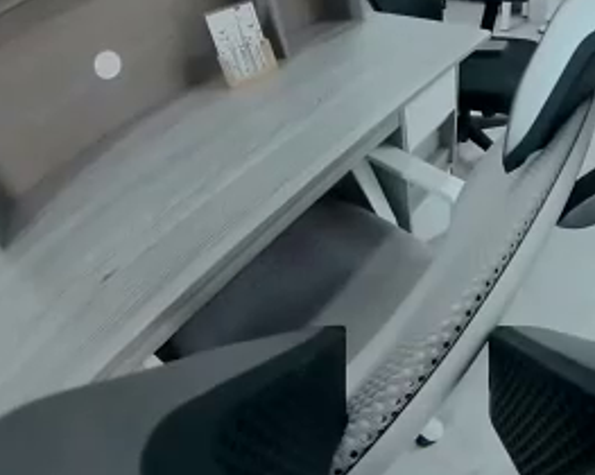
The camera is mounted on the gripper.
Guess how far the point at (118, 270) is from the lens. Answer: 16.5 inches
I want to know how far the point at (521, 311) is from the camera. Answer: 34.5 inches
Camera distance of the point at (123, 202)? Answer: 19.6 inches
